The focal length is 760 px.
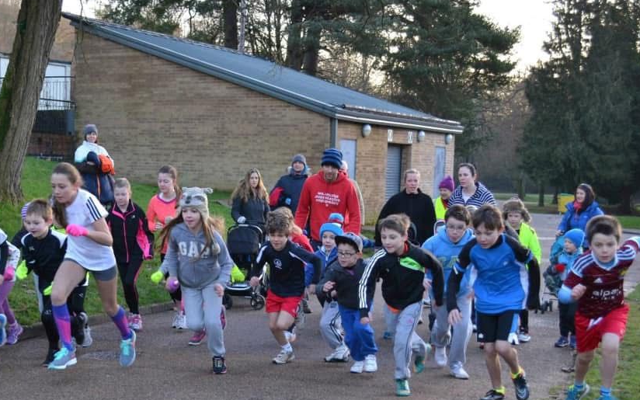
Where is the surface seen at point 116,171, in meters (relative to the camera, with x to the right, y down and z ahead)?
(-6.57, -0.93, 24.35)

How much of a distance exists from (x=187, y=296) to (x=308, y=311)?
3.80 meters

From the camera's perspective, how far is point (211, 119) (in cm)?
2348

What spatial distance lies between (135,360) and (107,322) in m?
2.27

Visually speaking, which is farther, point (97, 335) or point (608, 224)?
point (97, 335)

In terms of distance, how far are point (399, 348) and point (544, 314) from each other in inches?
209

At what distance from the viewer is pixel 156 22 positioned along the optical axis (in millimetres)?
34004

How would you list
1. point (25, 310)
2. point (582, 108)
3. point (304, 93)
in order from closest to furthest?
point (25, 310), point (304, 93), point (582, 108)

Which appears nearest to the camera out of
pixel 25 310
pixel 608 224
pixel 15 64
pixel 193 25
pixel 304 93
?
pixel 608 224

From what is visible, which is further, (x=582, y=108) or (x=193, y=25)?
(x=582, y=108)

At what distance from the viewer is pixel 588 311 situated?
20.3 feet

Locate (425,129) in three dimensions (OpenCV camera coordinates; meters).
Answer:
(3.86, -2.59, 28.03)

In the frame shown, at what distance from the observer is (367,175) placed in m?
24.1

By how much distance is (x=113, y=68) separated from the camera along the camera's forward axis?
2479 cm

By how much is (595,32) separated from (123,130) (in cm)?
3768

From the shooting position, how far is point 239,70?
24847mm

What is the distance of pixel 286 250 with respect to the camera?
755 centimetres

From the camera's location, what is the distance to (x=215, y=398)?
6.24 meters

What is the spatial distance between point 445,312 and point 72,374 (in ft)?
11.9

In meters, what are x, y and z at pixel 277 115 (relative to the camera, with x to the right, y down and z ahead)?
(-1.26, -2.52, 22.63)

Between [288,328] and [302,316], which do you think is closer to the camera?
[288,328]

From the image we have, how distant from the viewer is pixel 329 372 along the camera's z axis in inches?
287

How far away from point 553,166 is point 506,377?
4680cm
